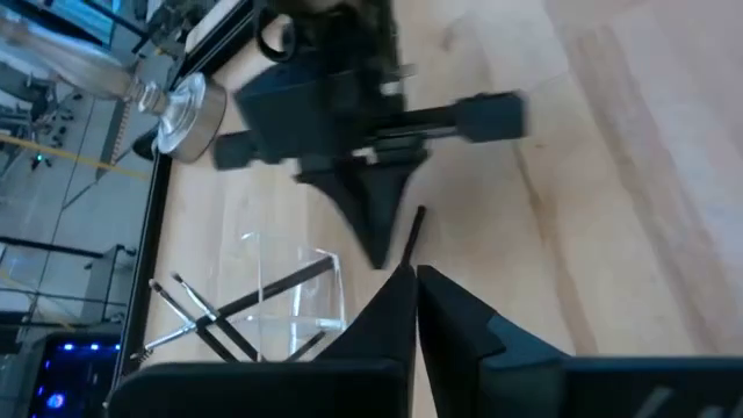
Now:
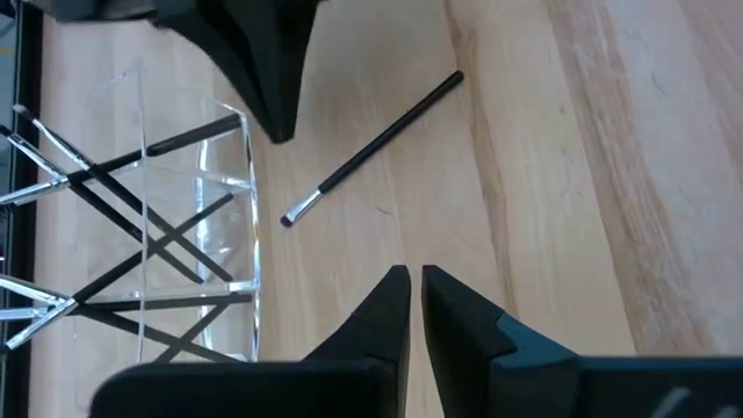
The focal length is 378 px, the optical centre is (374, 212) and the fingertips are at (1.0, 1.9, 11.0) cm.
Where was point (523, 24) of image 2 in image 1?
[599, 192]
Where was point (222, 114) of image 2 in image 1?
[316, 258]
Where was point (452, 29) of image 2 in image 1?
[531, 197]
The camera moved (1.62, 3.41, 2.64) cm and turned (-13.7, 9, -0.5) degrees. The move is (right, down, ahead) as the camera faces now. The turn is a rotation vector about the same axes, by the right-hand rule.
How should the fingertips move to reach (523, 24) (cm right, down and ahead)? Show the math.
Match in image 1: (599, 192)
Lens distortion: small
Without the rotation = (599, 192) rotated by (13.7, -9, 0.5) degrees = (532, 105)
Disparity in y = 105 - 24 = 81 px
Pixels from centre = 105 - 212 = -107 px
Depth = (focal length * move down - pixels from centre * move ahead) / disparity = (378 * 3.41 - (-107) * 2.64) / 81 = (1288.98 - (-282.48)) / 81 = 1571.46 / 81 = 19.4 cm
Right of the camera ~ 7.7 cm
Down from the camera ~ -9.8 cm
From the fingertips = (right, down, depth) - fingertips = (7.7, -9.8, 19.4) - (1.0, 1.9, 11.0) = (6.7, -11.7, 8.4) cm
Is that point where the fingertips would close? no
